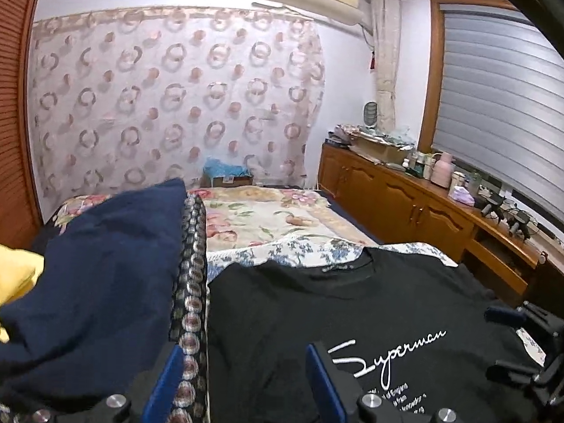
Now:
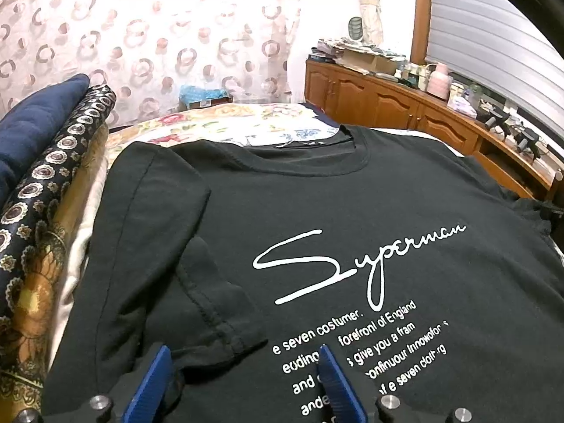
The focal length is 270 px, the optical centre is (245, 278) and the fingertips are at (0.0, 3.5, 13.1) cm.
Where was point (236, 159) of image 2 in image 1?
[299, 284]
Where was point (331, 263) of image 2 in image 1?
[360, 362]
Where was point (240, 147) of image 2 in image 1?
[299, 270]
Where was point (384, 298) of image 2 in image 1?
[390, 383]
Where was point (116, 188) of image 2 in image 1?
[231, 303]
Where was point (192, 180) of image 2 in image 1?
[272, 299]
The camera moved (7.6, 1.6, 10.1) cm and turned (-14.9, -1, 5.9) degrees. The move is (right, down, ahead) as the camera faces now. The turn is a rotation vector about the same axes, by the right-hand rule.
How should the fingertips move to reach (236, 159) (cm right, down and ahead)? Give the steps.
Match in image 1: (299, 284)
Lens distortion: small
Corrected for the turn = (299, 284) rotated by (14.9, 1, -5.9) degrees = (302, 206)
Shift in x = 302 - 236 = 66 px
Pixels from centre = 302 - 245 = 57 px
Depth = (focal length × move right - pixels from centre × move ahead) / shift = (270 × 7.6 - 57 × 10.1) / 66 = (2052 - 575.7) / 66 = 1476.3 / 66 = 22.4 cm
Right of the camera ≈ -0.7 cm
Down from the camera ≈ -10.5 cm
Offset = (right, down, depth) - fingertips = (-0.7, -10.5, 22.4) - (0.0, 3.5, 13.1) = (-0.7, -14.0, 9.3) cm
Would the fingertips close on that exact spot? no
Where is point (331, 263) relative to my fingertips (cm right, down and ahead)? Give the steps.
Match in image 1: (360, 362)
Lens distortion: too large to triangulate
Estimated depth ≈ 15.7 cm
Right of the camera ≈ 5.2 cm
Down from the camera ≈ -0.9 cm
Offset = (right, down, depth) - fingertips = (5.2, -0.9, 15.7) - (0.0, 3.5, 13.1) = (5.2, -4.4, 2.6) cm
Would the fingertips close on that exact spot? no
